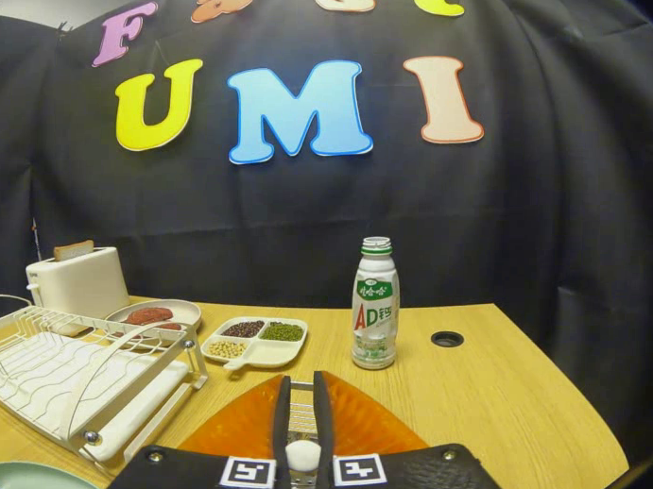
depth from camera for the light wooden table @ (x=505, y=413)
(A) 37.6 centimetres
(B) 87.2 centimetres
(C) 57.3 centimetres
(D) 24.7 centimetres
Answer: (D)
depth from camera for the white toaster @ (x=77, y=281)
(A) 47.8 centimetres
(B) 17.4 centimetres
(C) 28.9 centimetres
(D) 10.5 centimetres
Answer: (A)
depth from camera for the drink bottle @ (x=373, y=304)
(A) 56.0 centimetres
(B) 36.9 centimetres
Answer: (B)
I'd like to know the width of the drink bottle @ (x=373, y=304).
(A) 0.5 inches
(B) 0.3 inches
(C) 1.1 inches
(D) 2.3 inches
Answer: (D)
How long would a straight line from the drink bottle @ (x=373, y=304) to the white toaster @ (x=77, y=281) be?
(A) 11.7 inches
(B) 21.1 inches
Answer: (B)
